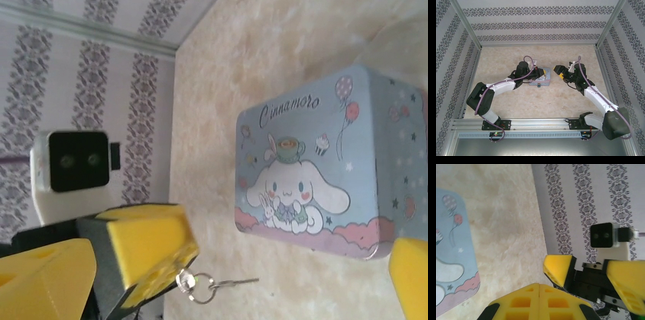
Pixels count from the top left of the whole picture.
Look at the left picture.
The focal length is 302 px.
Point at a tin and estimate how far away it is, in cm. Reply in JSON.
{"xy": [341, 160], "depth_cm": 20.6}
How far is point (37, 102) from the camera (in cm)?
70.4
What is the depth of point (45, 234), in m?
0.175
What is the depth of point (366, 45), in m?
0.287
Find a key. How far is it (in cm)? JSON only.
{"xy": [234, 283], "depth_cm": 44.2}
